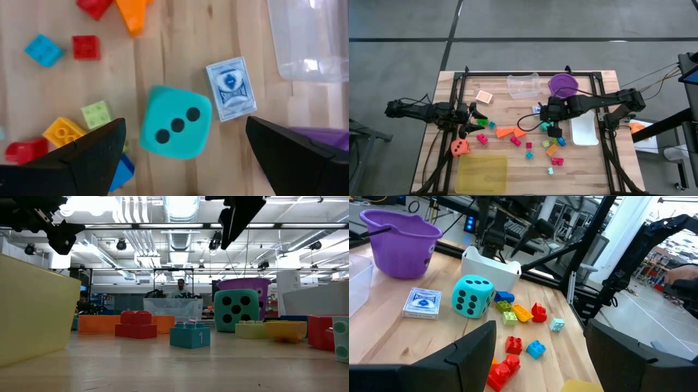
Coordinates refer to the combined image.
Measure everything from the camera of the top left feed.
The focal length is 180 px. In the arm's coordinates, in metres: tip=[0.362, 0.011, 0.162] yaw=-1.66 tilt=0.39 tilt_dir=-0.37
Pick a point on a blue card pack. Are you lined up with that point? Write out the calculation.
Blue card pack: pixel (232, 88)
Where the gripper would land: (173, 114)
Gap right in the image ≈ 0.103 m
Gap up in the image ≈ 0.035 m
Image right, in the arm's axes = (cos(yaw), sin(yaw)) = (cos(-1.66), sin(-1.66)) = (-0.089, -0.996)
Image up, in the arm's axes = (-sin(yaw), cos(yaw)) = (0.996, -0.089)
Move = gap right × image right + gap up × image up = 0.103 × (-0.089, -0.996) + 0.035 × (0.996, -0.089) = (0.026, -0.106) m
New position = tip + move = (0.362, 0.011) + (0.026, -0.106) = (0.388, -0.095) m
Distance to move = √(0.026² + (-0.106)²) = 0.109 m
Lined up (within 0.02 m)? 0.109 ≥ 0.02, so no
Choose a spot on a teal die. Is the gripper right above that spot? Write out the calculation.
Teal die: pixel (175, 129)
Where the gripper would land: (173, 114)
Gap right in the image ≈ 0.004 m
Gap up in the image ≈ -0.018 m
Image right, in the arm's axes = (cos(yaw), sin(yaw)) = (cos(-1.66), sin(-1.66)) = (-0.089, -0.996)
Image up, in the arm's axes = (-sin(yaw), cos(yaw)) = (0.996, -0.089)
Move = gap right × image right + gap up × image up = 0.004 × (-0.089, -0.996) + (-0.018) × (0.996, -0.089) = (-0.018, -0.002) m
New position = tip + move = (0.362, 0.011) + (-0.018, -0.002) = (0.344, 0.009) m
Distance to move = √((-0.018)² + (-0.002)²) = 0.018 m
Lined up (within 0.02 m)? 0.018 < 0.02, so yes
